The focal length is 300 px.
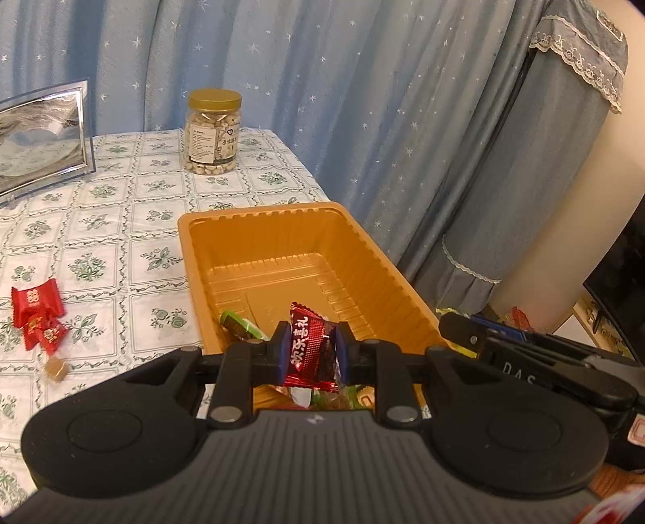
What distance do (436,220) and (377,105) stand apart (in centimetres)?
68.3

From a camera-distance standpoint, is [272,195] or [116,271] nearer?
[116,271]

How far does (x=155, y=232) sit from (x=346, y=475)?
39.2 centimetres

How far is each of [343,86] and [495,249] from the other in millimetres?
882

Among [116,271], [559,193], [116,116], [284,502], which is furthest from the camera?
[559,193]

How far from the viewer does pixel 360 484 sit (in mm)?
41

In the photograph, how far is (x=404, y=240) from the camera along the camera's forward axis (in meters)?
1.39

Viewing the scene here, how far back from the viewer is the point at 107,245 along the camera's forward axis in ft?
1.06

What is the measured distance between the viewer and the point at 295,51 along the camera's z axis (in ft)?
2.16

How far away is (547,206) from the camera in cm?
94.4

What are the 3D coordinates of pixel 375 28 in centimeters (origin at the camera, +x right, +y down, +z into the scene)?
(17.6, -65.6, 67.9)

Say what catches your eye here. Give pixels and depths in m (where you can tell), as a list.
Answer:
- small gold cube (55, 368)
- orange plastic tray (282, 225): 0.369 m
- dark red candy packet (312, 348): 0.140 m
- gold lid (215, 100): 0.426 m
- table (121, 225): 0.352 m

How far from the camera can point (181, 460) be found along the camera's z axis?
0.04 meters

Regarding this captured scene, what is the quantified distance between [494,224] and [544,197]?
24.6 centimetres

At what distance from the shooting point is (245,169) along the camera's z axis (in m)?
0.54

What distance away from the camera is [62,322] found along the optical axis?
230 millimetres

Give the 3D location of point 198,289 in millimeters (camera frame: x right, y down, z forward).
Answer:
(-99, 29, 242)

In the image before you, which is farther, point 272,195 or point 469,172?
point 469,172
